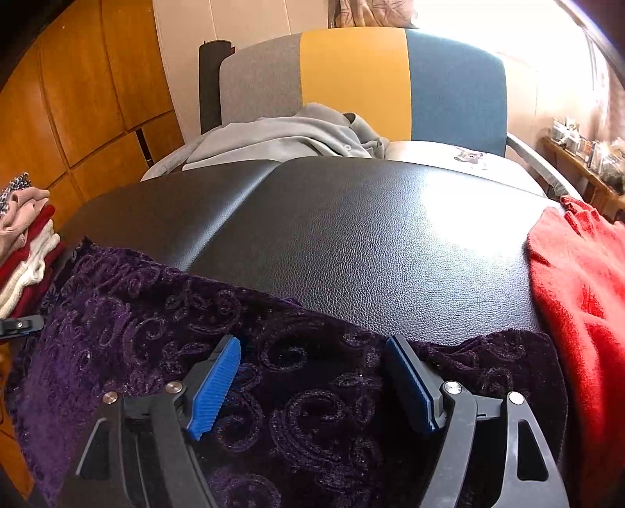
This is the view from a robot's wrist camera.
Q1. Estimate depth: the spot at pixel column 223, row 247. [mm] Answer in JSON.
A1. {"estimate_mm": 225}

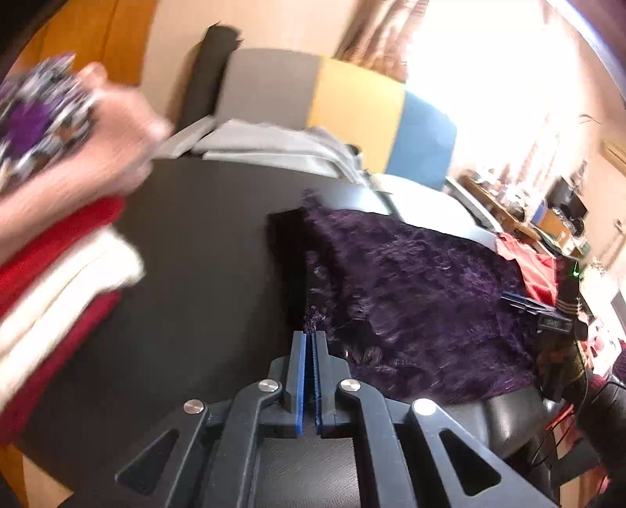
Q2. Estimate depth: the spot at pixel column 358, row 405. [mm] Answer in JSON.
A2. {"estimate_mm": 68}

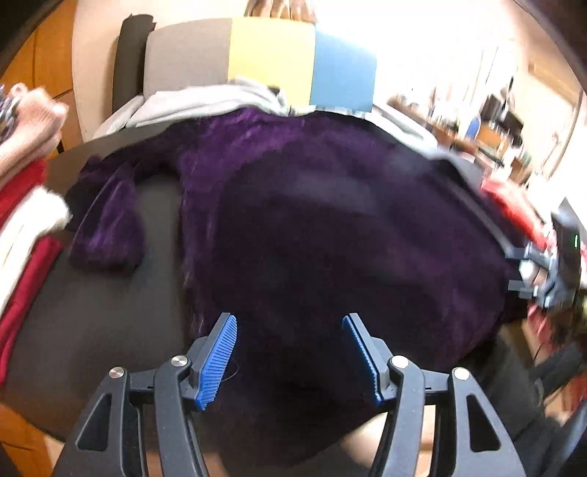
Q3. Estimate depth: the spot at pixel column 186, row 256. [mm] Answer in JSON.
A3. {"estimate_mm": 178}

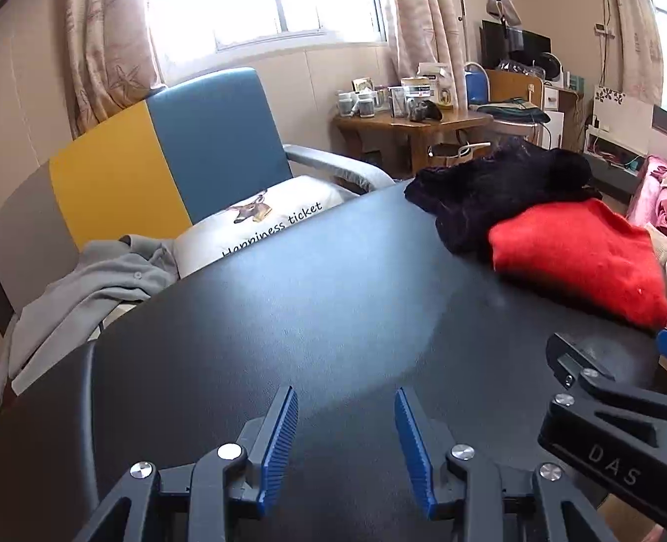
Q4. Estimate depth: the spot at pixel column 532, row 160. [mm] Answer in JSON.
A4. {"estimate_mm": 357}

